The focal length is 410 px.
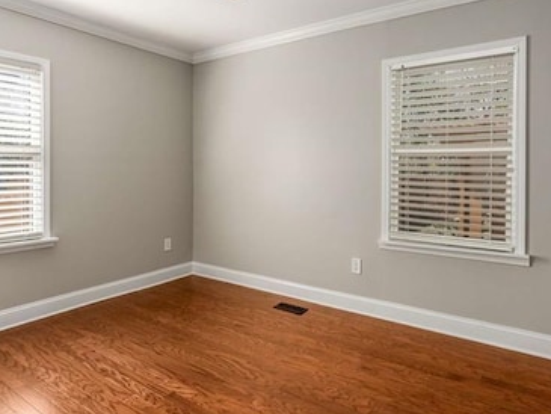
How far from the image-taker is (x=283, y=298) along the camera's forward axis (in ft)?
12.8

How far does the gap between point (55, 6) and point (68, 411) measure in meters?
2.88

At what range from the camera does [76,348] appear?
2.81 m

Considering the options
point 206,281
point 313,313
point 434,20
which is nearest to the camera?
point 434,20

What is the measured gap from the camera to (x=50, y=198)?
329cm

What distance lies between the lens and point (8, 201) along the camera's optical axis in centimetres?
304

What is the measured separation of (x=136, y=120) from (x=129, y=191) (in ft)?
2.30

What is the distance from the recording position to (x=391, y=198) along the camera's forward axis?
3292 mm

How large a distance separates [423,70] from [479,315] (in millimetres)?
1836

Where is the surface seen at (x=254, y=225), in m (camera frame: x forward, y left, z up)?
(4.16, 0.22, -0.18)

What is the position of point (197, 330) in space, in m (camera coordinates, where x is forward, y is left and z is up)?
(3.15, 0.60, -0.92)

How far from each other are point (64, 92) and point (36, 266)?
144cm

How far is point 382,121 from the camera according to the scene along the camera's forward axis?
3.26m

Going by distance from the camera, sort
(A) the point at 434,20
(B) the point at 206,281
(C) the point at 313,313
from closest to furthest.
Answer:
(A) the point at 434,20
(C) the point at 313,313
(B) the point at 206,281

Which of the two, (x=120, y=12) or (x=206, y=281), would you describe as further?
(x=206, y=281)

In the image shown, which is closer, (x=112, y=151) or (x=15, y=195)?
(x=15, y=195)

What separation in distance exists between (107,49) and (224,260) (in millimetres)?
2400

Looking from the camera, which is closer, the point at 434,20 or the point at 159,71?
the point at 434,20

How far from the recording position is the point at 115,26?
350cm

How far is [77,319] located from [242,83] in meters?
2.62

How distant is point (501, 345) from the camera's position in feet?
9.62

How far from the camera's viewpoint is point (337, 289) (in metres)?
3.66

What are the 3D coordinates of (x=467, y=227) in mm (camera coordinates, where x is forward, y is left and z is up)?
(2985, -1373, -133)
